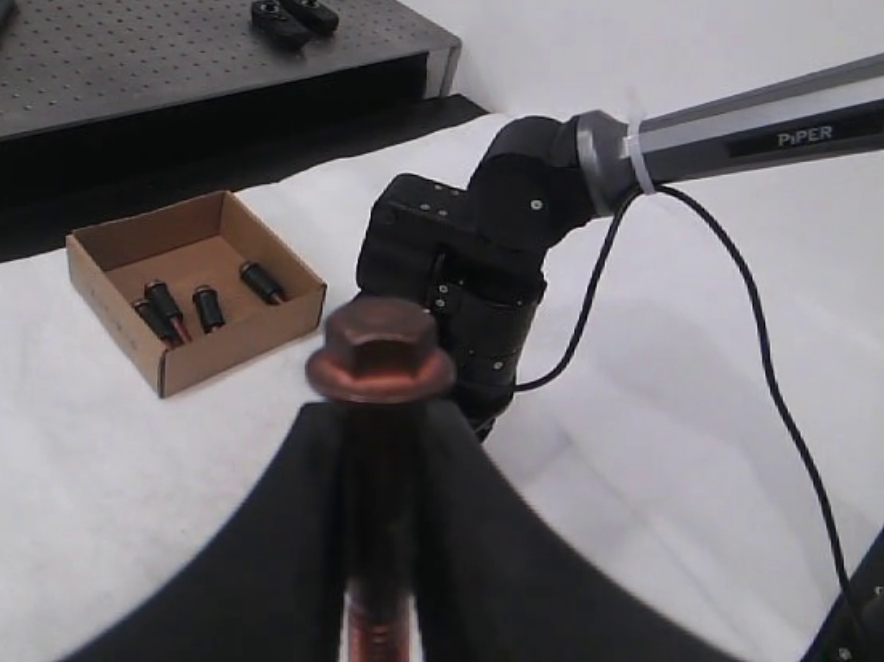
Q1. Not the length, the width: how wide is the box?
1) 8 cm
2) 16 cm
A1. 2) 16 cm

